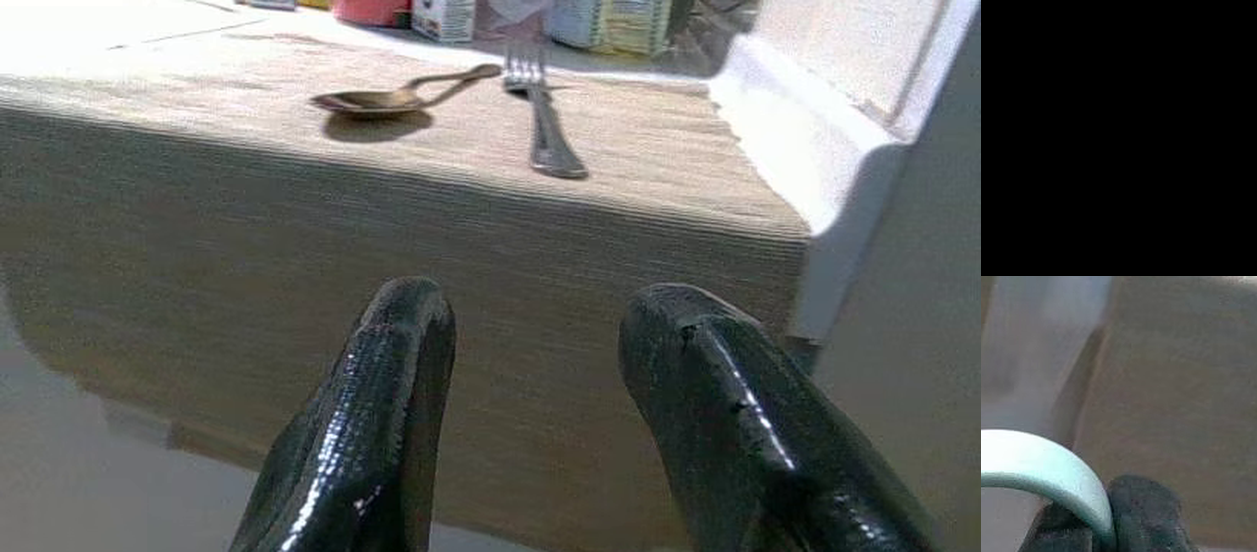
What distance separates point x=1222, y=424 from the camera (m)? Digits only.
0.277
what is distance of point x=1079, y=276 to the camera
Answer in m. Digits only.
0.204
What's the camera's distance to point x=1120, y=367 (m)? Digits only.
0.237
